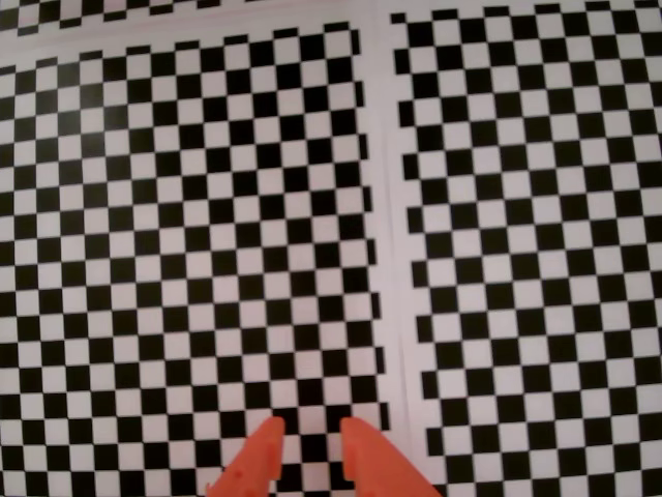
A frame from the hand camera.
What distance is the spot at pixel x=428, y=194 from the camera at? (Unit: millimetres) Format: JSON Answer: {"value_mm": 87}
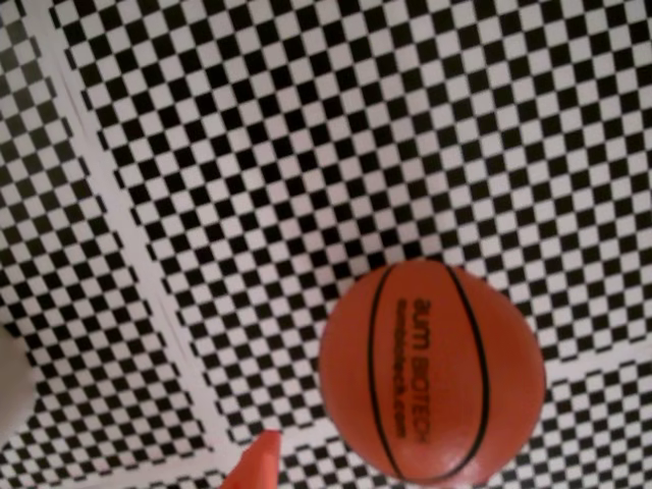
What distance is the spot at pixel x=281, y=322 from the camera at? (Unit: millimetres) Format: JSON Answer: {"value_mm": 134}
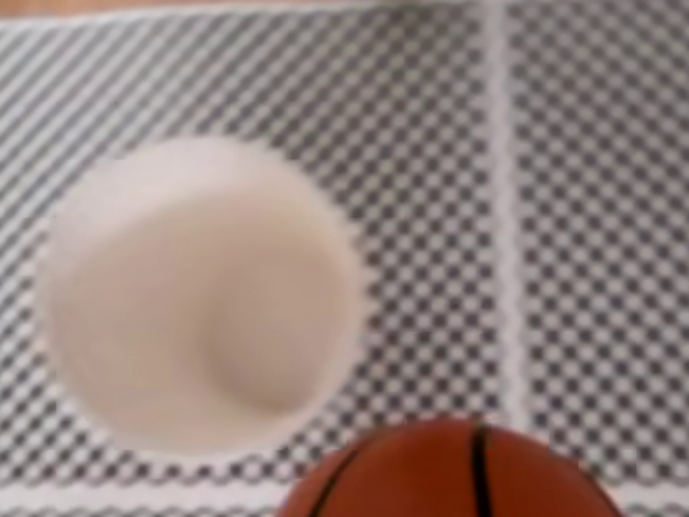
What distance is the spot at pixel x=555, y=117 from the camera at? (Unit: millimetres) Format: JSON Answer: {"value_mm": 254}
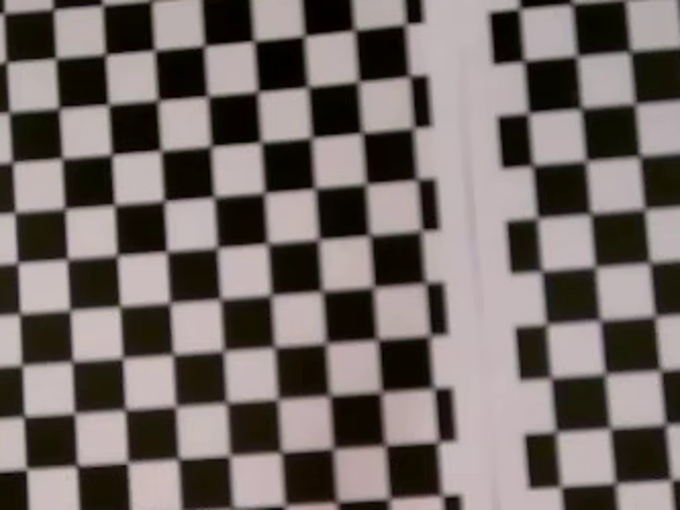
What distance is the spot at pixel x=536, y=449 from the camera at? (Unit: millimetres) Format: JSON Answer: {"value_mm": 84}
